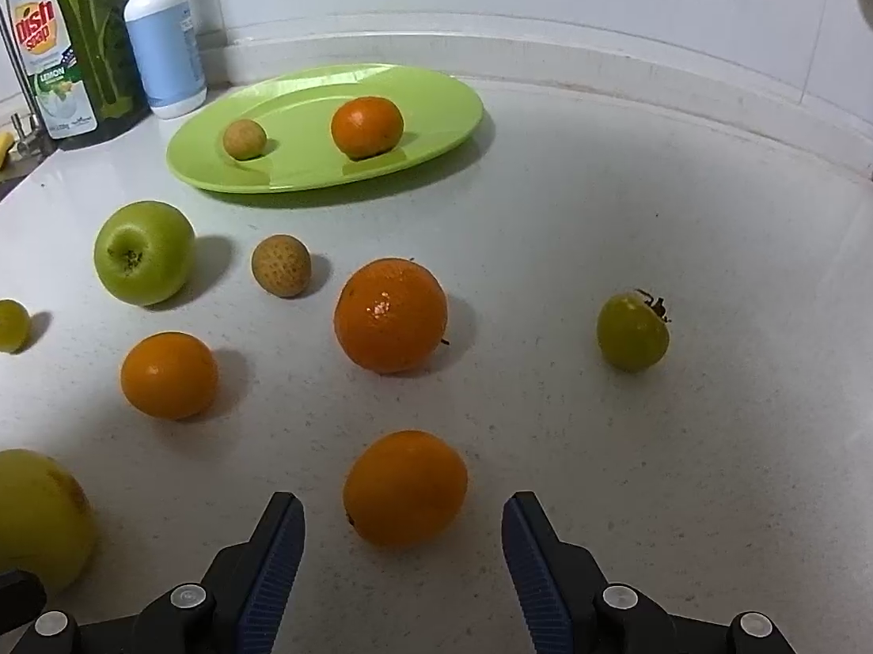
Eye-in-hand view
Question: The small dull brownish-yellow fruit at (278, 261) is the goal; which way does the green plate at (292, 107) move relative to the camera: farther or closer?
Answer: Closer.

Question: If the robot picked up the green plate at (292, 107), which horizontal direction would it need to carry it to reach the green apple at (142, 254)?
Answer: Left.

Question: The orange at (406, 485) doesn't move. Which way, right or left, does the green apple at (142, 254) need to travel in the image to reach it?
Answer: Right.

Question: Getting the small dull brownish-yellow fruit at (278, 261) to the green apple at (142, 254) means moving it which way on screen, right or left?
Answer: Left.

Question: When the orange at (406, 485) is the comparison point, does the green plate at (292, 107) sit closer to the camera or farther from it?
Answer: Farther.

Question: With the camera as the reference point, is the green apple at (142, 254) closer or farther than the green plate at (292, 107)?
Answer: Closer.

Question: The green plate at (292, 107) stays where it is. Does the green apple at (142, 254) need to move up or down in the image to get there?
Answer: Up.

